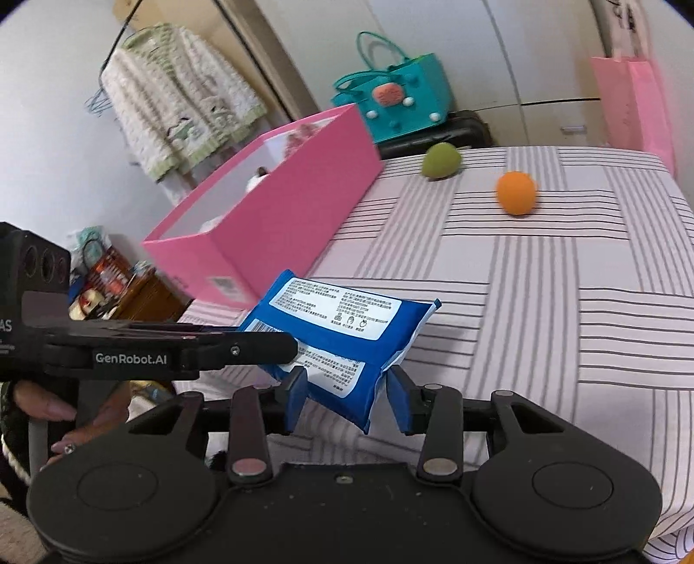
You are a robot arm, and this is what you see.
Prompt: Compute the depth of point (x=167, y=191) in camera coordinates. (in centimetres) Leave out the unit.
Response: 107.0

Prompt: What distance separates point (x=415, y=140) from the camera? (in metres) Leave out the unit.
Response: 0.848

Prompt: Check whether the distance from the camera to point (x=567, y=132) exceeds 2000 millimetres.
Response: No

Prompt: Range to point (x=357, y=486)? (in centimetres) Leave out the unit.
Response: 5.2

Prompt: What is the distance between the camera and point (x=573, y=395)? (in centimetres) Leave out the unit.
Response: 14.8

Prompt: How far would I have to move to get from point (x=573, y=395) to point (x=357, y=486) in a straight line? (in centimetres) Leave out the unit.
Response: 16.4

